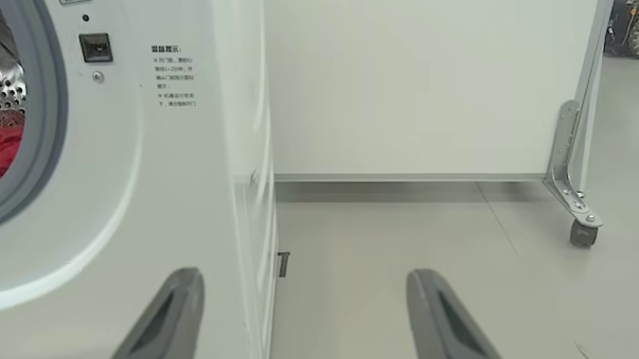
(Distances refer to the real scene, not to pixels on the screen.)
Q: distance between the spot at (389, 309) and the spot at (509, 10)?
The 3D distance between the spot at (389, 309) and the spot at (509, 10) comes to 54.5 cm.
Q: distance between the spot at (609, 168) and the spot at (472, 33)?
The 3D distance between the spot at (609, 168) and the spot at (472, 33) comes to 55.5 cm.
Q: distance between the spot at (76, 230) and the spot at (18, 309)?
The 3D distance between the spot at (76, 230) and the spot at (18, 309) comes to 10.1 cm.
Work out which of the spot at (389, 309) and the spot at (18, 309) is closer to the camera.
Between the spot at (389, 309) and the spot at (18, 309), the one closer to the camera is the spot at (18, 309).
